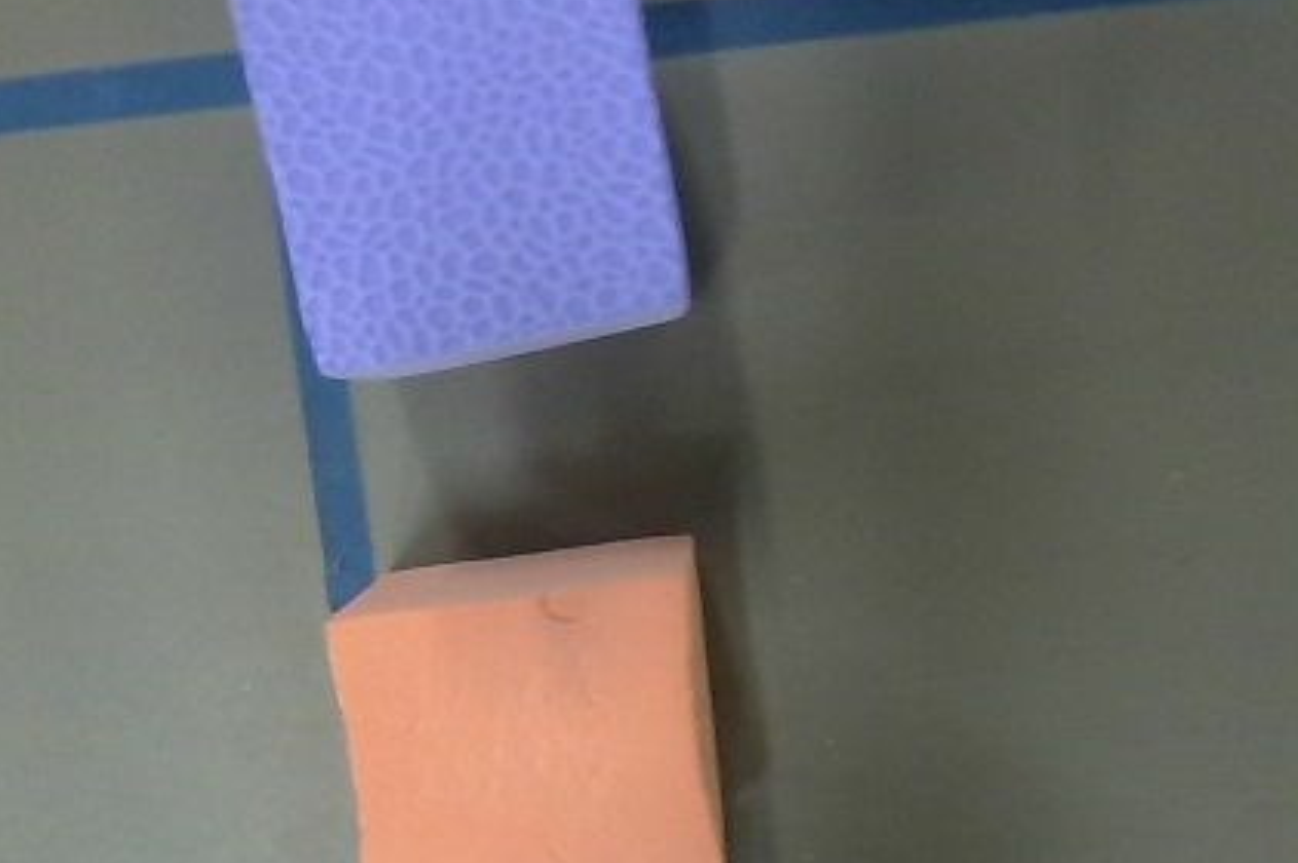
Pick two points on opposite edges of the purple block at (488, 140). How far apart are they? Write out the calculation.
Real span ≈ 5.8 cm
Endpoints: (279, 189), (654, 102)
Span in pixels = √((654 - 279)² + (189 - 102)²) = 385 px
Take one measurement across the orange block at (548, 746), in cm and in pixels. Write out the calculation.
Real span ≈ 5.9 cm
Endpoints: (354, 772), (712, 726)
Span in pixels = √((712 - 354)² + (772 - 726)²) = 361 px
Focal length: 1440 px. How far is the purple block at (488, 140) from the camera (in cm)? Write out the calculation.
Depth = focal length × real span / span in pixels = 1440 × 5.8 / 385 = 21.7 cm
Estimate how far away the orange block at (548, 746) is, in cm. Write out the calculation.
Depth = focal length × real span / span in pixels = 1440 × 5.9 / 361 = 23.5 cm
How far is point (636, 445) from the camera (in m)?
0.286
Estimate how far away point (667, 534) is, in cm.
29.0
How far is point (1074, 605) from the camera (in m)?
0.293
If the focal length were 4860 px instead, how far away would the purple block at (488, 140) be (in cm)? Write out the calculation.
Depth = focal length × real span / span in pixels = 4860 × 5.8 / 385 = 73.2 cm
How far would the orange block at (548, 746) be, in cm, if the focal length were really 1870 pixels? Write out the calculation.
Depth = focal length × real span / span in pixels = 1870 × 5.9 / 361 = 30.6 cm
